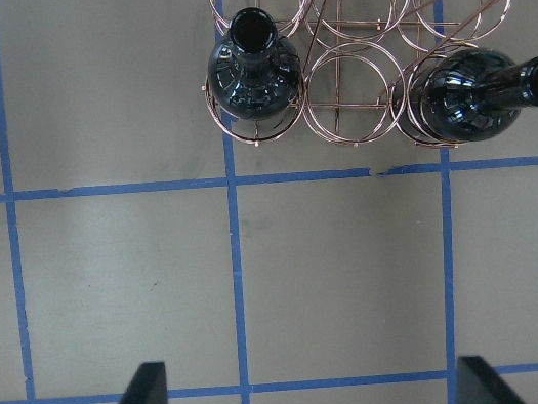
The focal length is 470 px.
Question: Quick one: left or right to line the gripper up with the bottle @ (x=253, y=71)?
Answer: Left.

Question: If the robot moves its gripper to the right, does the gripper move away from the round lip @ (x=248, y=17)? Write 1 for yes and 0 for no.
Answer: 1

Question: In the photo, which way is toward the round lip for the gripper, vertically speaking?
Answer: Up.

